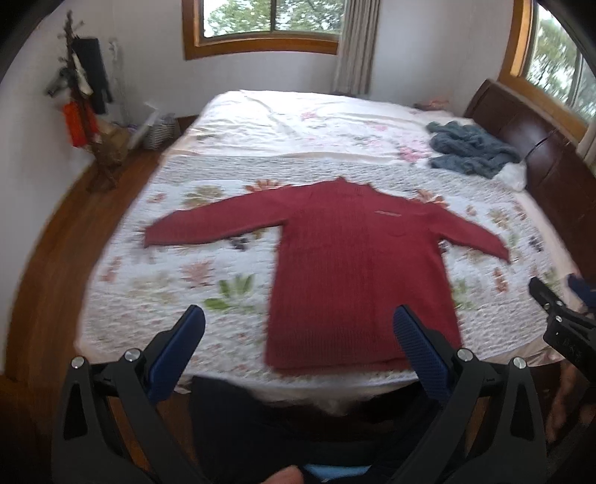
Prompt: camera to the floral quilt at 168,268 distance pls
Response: 50.1 cm.

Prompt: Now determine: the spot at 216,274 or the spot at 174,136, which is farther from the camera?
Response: The spot at 174,136.

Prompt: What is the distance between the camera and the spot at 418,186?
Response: 79.1 cm.

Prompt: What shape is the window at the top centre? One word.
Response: Rectangular

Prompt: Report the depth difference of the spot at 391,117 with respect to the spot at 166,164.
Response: 41.1 cm.

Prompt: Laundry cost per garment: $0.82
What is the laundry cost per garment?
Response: $0.82 per garment

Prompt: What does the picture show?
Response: A red long-sleeved sweater is laid out on a bed with a floral cover in a bedroom, with black and blue gripper jaws in the foreground.

